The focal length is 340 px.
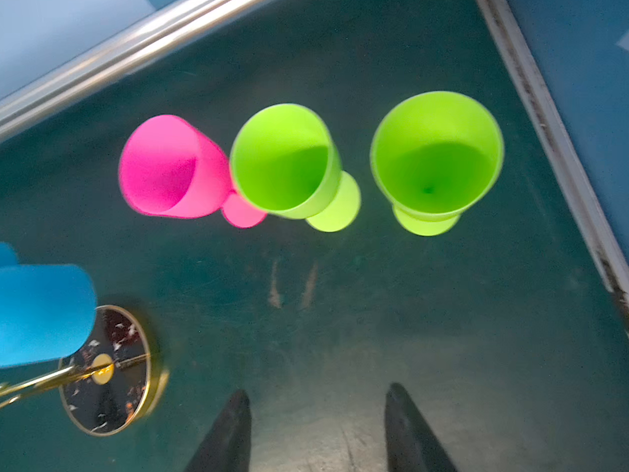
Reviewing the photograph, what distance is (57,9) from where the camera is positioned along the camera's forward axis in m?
0.41

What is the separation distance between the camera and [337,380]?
0.40 metres

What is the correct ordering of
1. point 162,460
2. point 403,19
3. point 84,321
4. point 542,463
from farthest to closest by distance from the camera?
point 162,460 > point 403,19 > point 542,463 > point 84,321

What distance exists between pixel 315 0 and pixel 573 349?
49.0cm

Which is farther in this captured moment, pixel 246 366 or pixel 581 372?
pixel 246 366

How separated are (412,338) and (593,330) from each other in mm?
167

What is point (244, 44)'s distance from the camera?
47.4cm

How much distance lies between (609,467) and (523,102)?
33.8 cm

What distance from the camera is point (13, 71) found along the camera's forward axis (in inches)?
18.72

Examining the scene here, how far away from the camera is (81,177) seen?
1.770ft

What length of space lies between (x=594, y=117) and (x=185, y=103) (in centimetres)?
51.3

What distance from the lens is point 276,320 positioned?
1.397 feet

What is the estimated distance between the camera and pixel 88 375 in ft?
1.55

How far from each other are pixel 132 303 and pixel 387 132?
43.1 centimetres

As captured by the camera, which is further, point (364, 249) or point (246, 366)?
point (246, 366)

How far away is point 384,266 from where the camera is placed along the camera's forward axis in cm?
39.3

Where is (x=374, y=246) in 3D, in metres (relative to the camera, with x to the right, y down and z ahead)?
(0.071, 0.010, 0.398)

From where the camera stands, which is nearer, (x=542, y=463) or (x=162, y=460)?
(x=542, y=463)

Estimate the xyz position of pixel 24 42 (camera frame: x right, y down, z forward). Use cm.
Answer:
(-39.5, -24.7, 43.9)

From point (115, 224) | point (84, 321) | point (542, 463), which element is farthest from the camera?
point (115, 224)

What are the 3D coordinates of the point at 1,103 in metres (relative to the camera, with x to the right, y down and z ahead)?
(-0.473, -0.188, 0.493)

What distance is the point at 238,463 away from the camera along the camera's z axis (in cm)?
8.4

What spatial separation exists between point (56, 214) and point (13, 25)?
25.9cm
